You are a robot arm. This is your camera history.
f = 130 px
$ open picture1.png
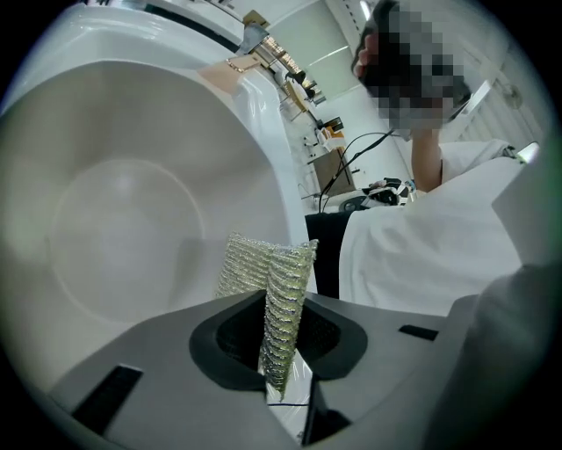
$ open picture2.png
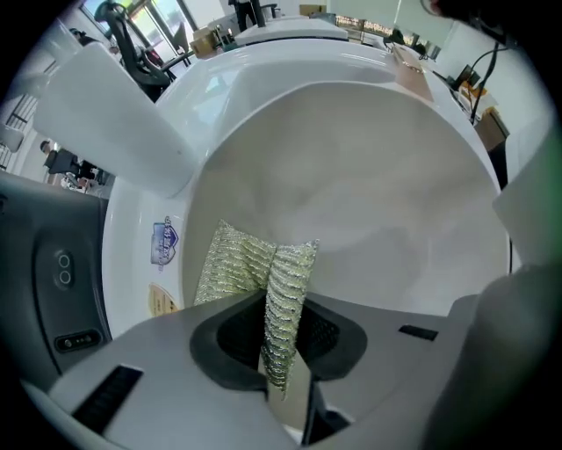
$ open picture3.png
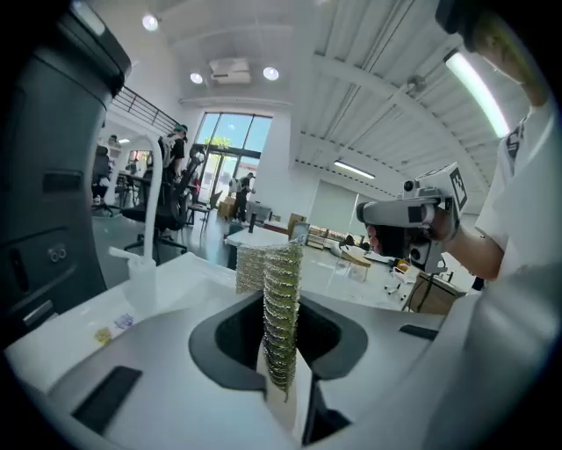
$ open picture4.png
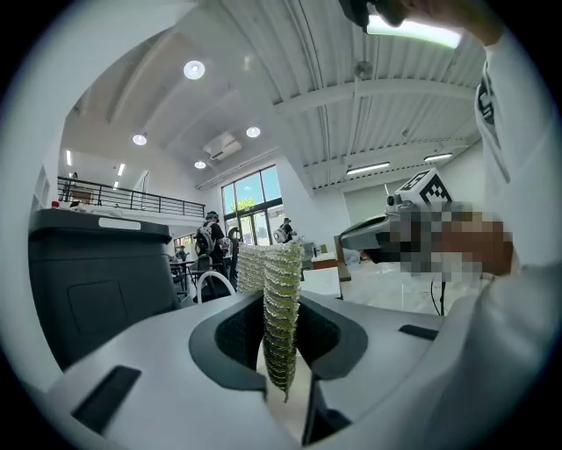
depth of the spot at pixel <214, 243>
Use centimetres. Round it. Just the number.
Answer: 198
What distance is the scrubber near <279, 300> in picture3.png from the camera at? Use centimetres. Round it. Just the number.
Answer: 7
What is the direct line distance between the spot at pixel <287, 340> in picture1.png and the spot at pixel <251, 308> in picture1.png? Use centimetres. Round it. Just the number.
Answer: 3
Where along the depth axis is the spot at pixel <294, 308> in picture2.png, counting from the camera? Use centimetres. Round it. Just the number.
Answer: 7
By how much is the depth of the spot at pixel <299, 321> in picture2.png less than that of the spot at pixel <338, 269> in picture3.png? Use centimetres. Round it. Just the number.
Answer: 293
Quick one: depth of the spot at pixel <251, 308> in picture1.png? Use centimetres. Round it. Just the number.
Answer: 8
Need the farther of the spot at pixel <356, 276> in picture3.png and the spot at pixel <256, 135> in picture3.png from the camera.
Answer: spot at pixel <256, 135> in picture3.png
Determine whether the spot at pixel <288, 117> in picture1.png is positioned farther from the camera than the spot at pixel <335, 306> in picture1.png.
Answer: yes
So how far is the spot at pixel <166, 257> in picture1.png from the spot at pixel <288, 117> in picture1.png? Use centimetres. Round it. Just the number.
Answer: 339
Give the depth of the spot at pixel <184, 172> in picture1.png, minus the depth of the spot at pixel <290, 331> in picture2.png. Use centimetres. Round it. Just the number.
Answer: 6
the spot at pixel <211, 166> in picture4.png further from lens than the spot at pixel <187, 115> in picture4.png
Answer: yes
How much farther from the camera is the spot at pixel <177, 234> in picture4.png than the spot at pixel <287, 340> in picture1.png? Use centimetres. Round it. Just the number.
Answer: 493
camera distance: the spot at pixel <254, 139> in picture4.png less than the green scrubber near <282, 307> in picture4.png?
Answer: no
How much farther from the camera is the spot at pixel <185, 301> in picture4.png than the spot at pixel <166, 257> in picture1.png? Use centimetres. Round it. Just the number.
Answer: 196
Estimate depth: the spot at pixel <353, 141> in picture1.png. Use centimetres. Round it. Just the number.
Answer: 292
